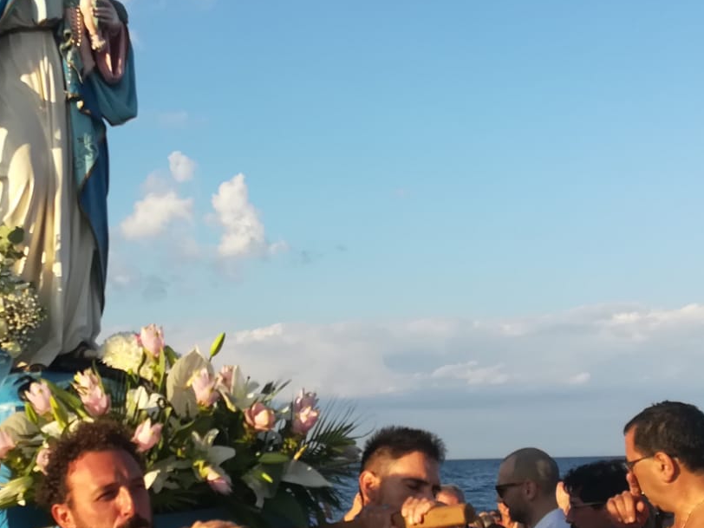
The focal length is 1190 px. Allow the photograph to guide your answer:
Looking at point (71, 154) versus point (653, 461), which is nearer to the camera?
point (653, 461)

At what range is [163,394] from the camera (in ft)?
12.2

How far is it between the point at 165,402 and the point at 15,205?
9.56 feet

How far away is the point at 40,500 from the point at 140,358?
70cm

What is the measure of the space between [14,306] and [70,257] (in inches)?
23.0

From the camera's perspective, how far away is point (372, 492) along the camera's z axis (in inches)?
148

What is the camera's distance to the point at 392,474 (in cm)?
369

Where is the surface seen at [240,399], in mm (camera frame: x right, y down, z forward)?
(-356, 432, 3762)

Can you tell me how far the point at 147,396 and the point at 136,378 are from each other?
0.69 ft

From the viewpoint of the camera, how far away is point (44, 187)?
6.33m

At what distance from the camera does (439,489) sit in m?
3.79

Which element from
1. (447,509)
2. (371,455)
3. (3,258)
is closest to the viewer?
(447,509)

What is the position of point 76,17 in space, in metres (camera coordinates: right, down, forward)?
(-1.46, -1.30, 6.31)

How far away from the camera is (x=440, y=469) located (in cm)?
383

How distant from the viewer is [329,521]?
389 cm

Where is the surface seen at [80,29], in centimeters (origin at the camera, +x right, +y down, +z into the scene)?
(-145, -125, 634)

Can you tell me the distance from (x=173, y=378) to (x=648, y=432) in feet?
5.24

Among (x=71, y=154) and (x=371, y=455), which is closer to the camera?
(x=371, y=455)

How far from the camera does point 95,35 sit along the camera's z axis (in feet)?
20.9

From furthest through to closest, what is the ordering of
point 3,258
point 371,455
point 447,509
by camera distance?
point 3,258
point 371,455
point 447,509

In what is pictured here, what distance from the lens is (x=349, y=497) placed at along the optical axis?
4123mm

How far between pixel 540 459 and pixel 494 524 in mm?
3032

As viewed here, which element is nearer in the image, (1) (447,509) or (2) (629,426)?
(1) (447,509)
